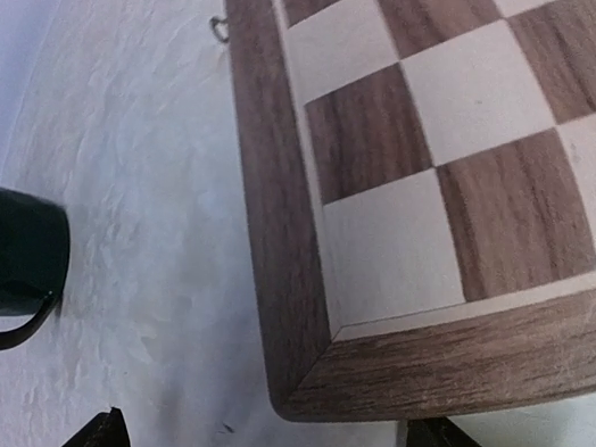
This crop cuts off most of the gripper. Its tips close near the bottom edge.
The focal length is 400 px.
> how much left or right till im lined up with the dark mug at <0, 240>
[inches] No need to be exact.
6 inches to the left
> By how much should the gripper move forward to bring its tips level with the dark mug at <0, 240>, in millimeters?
About 117 millimeters
